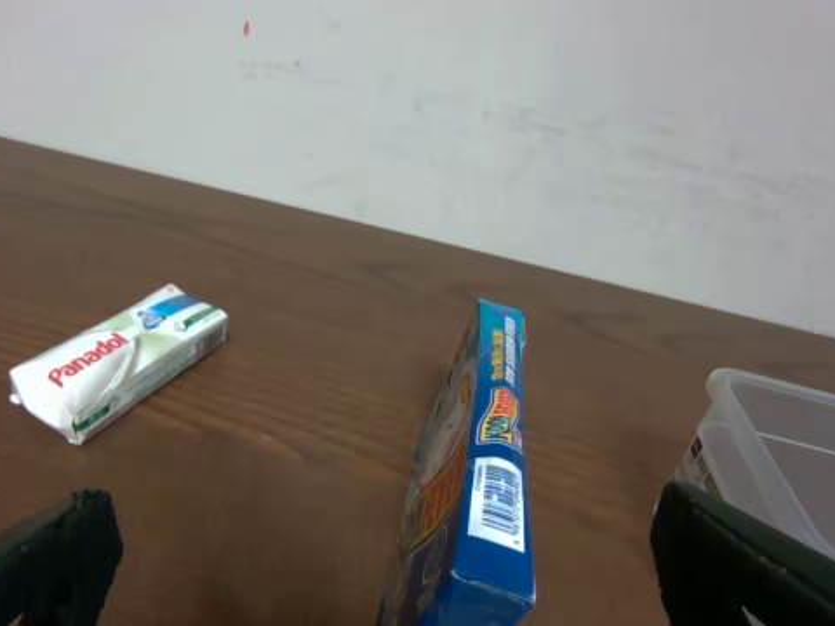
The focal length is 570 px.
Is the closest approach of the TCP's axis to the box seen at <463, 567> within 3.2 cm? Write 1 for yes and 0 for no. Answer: 0
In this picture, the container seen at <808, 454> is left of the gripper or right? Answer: right
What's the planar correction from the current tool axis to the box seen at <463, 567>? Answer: right 2.6 cm, then down 6.1 cm
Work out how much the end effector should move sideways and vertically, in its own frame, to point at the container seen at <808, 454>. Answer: right 24.3 cm, then down 13.6 cm
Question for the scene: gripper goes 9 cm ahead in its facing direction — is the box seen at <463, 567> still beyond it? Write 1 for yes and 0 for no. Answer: 0
